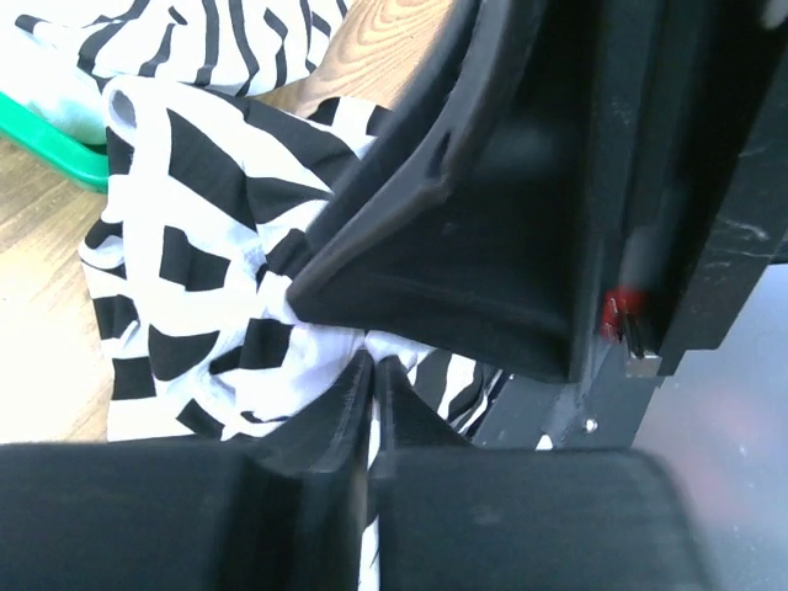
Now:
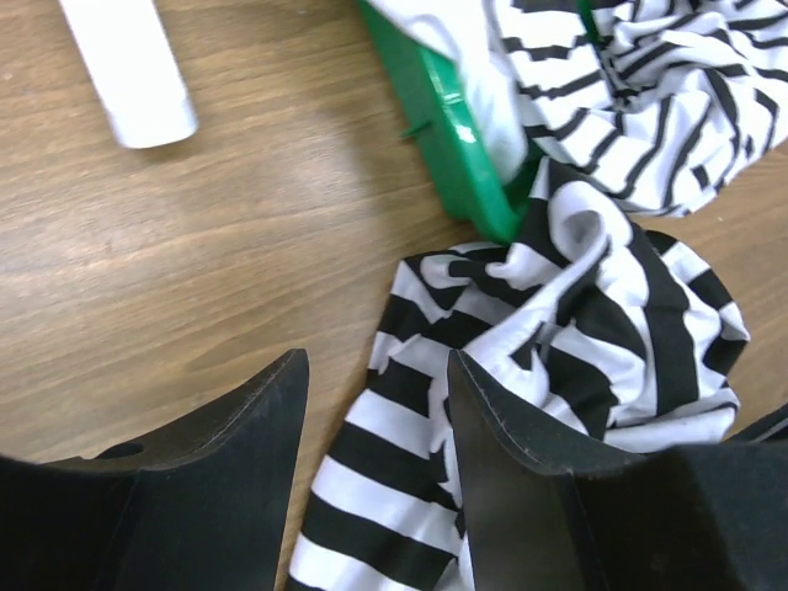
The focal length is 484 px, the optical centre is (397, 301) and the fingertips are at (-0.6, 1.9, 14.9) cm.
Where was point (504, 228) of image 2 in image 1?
[97, 172]
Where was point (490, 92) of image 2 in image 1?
out of view
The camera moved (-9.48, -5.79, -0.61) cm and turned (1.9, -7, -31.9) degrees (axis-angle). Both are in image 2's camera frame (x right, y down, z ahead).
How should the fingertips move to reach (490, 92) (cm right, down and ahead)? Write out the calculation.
Match in image 1: out of view, so can't triangulate
Depth ≈ 18.5 cm
Right of the camera = (x - centre x) · depth / focal length = (490 - 397) · 18.5 / 484 = 3.6 cm
Down from the camera = (y - centre y) · depth / focal length = (92 - 301) · 18.5 / 484 = -8.0 cm
Offset = (right, down, depth) - fingertips = (3.6, -8.0, 18.5) - (-0.6, 1.9, 14.9) = (4.2, -9.9, 3.6) cm
Is that point where the fingertips would close? no
